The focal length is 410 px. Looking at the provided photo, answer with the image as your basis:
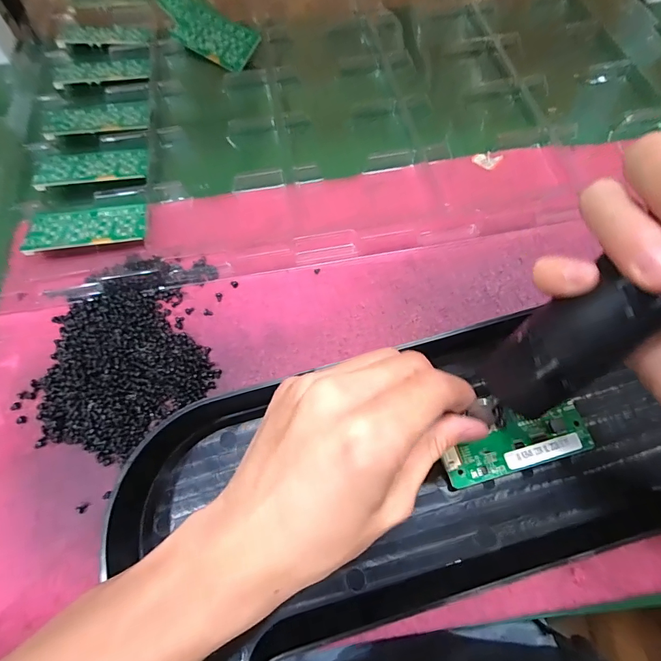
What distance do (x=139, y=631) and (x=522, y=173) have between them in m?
0.404

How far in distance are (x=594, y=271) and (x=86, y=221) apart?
0.358 m

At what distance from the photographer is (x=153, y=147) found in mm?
372

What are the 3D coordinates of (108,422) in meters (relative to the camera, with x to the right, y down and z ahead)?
(-0.147, 0.061, 0.272)

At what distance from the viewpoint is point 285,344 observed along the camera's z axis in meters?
0.304

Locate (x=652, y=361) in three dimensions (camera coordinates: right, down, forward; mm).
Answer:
(135, 13, 173)

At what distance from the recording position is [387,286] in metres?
0.320

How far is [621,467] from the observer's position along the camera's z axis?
0.260m

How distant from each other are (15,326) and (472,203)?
37.2cm

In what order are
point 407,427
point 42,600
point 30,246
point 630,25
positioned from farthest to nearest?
point 630,25
point 30,246
point 42,600
point 407,427

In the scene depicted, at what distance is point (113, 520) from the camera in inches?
8.71

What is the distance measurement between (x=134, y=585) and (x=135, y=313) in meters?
0.191

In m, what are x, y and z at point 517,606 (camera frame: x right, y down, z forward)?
(0.107, 0.158, 0.235)

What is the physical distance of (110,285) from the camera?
12.65 inches

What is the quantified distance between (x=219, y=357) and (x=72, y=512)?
131mm

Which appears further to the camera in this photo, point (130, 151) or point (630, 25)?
point (630, 25)

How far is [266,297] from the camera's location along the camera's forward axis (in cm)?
32.0

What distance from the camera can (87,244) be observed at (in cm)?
32.2

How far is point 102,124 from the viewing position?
1.265 feet

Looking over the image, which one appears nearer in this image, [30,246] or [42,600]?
[42,600]

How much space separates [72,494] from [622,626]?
33.89 inches

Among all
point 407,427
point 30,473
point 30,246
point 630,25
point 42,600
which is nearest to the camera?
point 407,427
